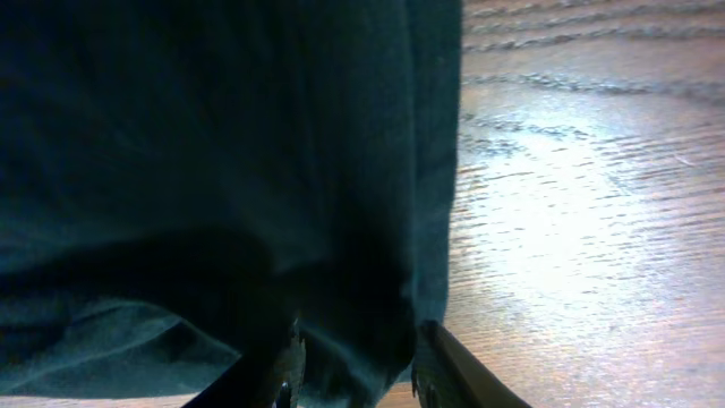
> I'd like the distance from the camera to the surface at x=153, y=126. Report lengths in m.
Roughly 0.079 meters from the viewpoint.
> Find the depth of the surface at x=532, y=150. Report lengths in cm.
Depth: 8.5 centimeters.
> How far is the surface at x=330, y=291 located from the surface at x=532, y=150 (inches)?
Roughly 2.4 inches in a straight line.
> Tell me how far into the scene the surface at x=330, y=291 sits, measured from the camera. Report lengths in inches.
Close to 3.8 inches.
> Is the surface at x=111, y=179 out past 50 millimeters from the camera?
yes
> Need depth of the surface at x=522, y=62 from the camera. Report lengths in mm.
Estimated at 74 millimeters.
